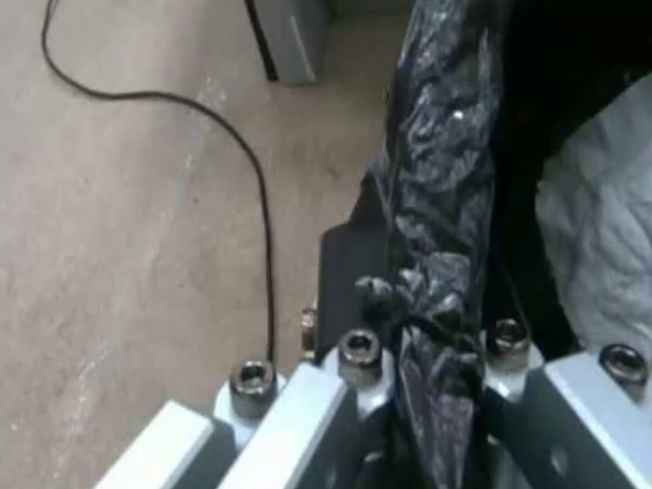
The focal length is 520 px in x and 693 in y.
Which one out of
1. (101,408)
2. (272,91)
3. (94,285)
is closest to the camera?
(101,408)

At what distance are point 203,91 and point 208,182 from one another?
138mm

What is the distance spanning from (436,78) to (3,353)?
1.919 feet

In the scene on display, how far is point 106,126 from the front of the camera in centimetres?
71.7

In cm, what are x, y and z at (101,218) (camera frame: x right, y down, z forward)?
(-27.2, -2.4, 63.1)

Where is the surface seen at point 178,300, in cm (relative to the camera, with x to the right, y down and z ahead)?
(-15.4, 4.4, 54.7)

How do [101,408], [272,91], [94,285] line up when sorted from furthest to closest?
[272,91], [94,285], [101,408]

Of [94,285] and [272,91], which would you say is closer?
[94,285]

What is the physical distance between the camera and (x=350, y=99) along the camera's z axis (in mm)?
644

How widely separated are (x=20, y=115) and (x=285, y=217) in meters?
0.48

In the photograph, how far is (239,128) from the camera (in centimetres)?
65.8

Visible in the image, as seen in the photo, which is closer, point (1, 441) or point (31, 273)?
point (1, 441)

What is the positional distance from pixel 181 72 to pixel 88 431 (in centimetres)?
40.3

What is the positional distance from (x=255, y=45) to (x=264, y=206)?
24.0 centimetres

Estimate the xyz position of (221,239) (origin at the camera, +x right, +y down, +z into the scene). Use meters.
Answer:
(-0.115, -0.004, 0.577)

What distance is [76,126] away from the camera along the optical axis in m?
0.73

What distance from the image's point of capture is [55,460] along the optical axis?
487mm

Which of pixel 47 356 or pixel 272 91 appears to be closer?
pixel 47 356

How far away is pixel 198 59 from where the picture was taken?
0.75m

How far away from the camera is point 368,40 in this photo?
0.69m

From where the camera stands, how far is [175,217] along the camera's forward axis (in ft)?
2.00

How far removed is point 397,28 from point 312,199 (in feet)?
0.80

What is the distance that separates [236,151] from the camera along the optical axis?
64.0 centimetres
